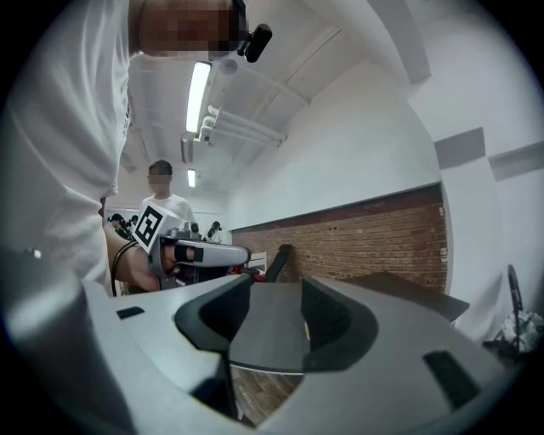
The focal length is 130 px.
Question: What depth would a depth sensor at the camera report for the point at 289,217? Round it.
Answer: 191 centimeters.

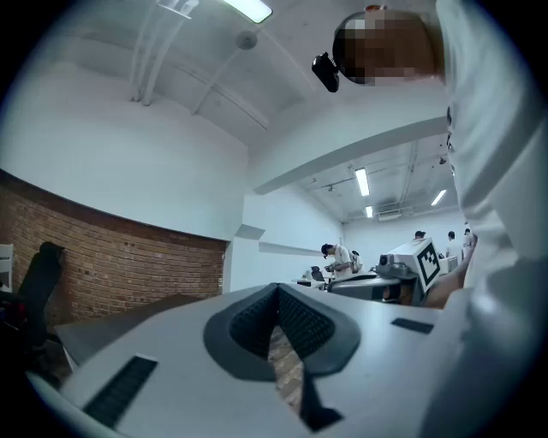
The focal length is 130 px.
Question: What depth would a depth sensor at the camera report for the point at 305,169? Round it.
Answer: 128 centimeters.

